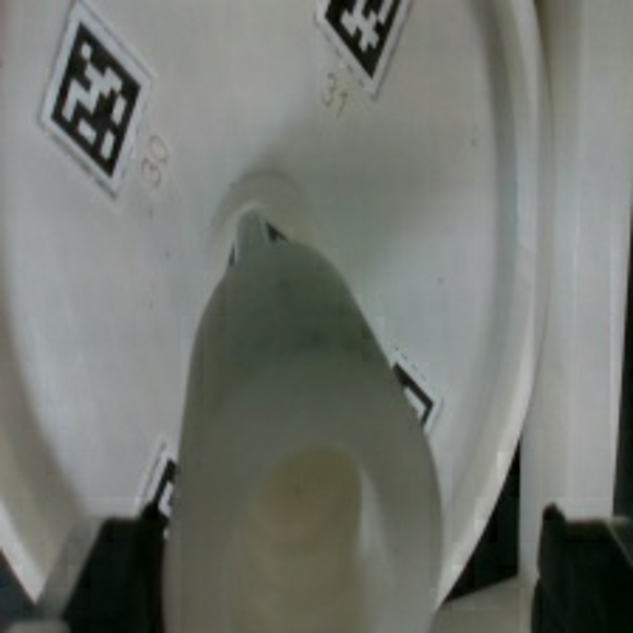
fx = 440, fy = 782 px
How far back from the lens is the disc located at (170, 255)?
Approx. 6.1 inches
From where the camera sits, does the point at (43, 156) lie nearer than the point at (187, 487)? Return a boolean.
False
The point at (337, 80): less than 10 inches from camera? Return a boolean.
True
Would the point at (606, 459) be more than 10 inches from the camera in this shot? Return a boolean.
False
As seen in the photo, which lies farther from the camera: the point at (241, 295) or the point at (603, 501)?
The point at (603, 501)
